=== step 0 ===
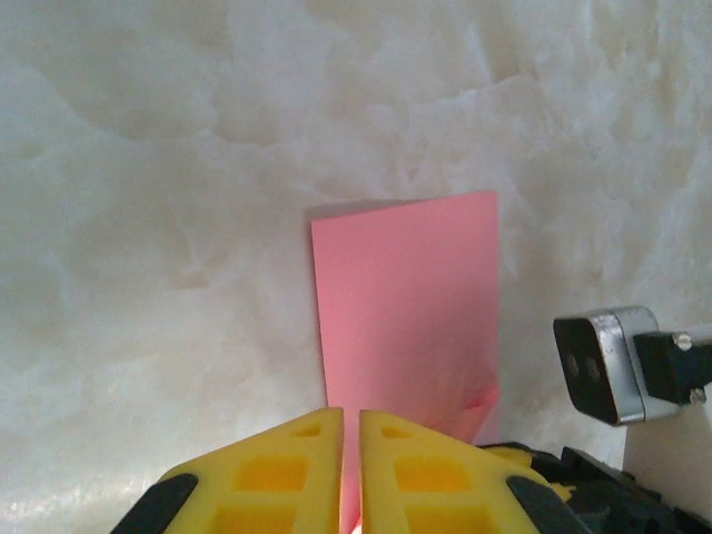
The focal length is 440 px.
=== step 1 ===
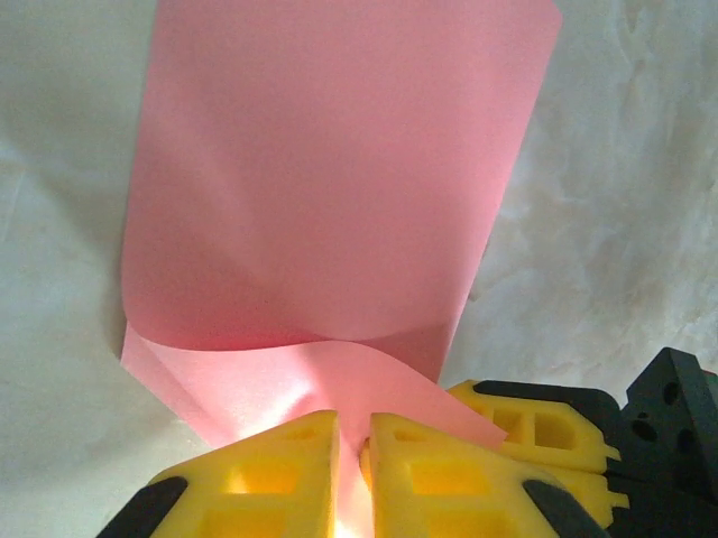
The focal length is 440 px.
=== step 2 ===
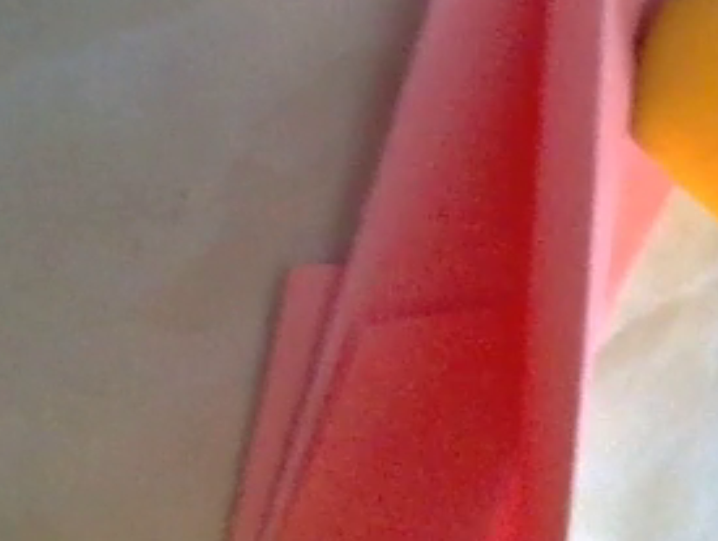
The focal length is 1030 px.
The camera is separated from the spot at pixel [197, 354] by 77 mm.
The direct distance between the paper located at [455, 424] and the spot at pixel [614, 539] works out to 47 mm.
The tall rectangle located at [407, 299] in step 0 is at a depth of 177 mm.
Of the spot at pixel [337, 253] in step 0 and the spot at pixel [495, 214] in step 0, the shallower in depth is the spot at pixel [337, 253] in step 0.
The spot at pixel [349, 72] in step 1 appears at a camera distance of 93 mm.
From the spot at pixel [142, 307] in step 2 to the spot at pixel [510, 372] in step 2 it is 38 mm.
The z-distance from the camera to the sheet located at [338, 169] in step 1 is 99 mm.
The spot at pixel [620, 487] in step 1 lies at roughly 103 mm from the camera.
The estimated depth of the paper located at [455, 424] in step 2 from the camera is 95 mm.
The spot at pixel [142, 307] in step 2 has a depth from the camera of 73 mm.
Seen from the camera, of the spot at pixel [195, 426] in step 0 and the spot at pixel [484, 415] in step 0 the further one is the spot at pixel [484, 415] in step 0.
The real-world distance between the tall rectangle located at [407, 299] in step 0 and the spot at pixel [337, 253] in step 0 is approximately 40 mm.
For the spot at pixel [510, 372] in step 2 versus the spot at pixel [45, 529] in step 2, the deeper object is the spot at pixel [510, 372] in step 2.
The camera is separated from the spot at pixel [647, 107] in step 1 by 177 mm.
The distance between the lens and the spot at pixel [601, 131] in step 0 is 240 mm.
